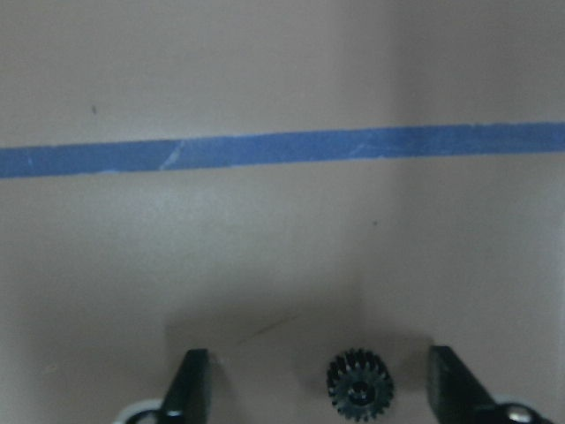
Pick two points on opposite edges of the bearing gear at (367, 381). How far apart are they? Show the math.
True size ≈ 2.3 cm
Opposite edges: (330, 400), (387, 371)
Size in the image = √((387 - 330)² + (400 - 371)²) = 64 px
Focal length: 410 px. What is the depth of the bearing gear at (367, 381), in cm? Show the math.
Distance from the camera = focal length × true size / size in the image = 410 × 2.3 / 64 = 14.7 cm
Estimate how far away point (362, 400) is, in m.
0.148
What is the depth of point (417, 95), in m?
0.142
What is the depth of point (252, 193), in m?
0.144
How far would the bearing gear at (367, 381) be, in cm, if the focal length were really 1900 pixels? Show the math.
Distance from the camera = focal length × true size / size in the image = 1900 × 2.3 / 64 = 68.3 cm
